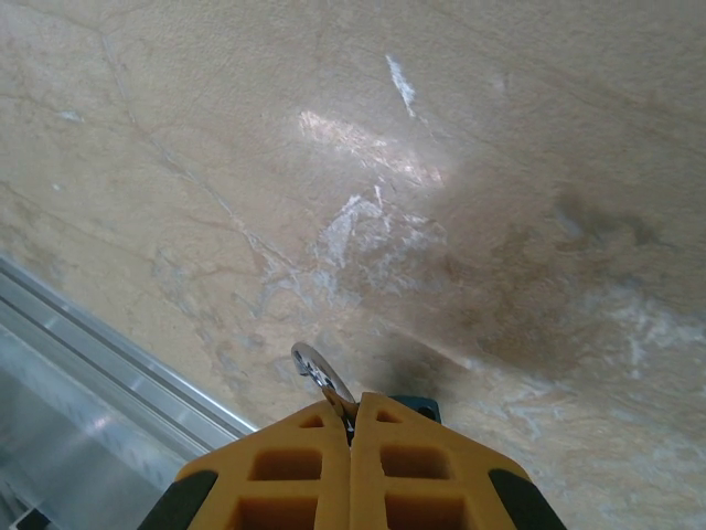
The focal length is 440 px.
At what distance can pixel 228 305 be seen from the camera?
0.462ft

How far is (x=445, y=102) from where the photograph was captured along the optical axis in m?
0.078

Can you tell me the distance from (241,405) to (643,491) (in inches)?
5.16

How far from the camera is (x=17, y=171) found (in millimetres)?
166

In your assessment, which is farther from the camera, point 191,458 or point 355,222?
point 191,458

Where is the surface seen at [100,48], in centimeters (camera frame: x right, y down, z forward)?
(-6.6, -5.6, 11.3)

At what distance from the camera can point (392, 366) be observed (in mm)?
118

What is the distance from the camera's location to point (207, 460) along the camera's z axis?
0.067 metres

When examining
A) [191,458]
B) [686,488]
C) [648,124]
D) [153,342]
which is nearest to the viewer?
[648,124]

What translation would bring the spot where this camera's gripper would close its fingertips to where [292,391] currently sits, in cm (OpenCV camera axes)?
(-2.0, 1.0, 5.3)

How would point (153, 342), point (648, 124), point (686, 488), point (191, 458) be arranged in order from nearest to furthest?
point (648, 124)
point (686, 488)
point (153, 342)
point (191, 458)

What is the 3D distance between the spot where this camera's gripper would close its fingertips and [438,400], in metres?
0.032

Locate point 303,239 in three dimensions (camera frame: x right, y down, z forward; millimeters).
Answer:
(-12, -6, 111)

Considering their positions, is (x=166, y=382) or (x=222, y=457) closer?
(x=222, y=457)

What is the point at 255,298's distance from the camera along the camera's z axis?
133 mm

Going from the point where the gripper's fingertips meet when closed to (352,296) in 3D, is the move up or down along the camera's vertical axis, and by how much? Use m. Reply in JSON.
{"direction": "up", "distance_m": 0.025}

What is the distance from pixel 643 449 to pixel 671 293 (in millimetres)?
40

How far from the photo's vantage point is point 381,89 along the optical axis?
0.083 metres

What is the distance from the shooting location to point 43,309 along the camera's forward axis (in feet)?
0.743

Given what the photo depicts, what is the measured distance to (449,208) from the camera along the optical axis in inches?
3.45

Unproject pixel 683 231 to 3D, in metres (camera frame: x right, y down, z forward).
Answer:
(0.054, -0.005, 0.070)

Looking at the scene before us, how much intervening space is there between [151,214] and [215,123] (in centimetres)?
4.7

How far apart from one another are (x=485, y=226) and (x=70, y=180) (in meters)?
0.143

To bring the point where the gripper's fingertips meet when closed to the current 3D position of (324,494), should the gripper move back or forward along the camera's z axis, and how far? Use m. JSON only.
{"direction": "back", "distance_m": 0.035}

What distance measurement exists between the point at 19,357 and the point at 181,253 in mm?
218

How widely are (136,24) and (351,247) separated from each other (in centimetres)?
7.5

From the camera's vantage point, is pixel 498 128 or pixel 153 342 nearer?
pixel 498 128
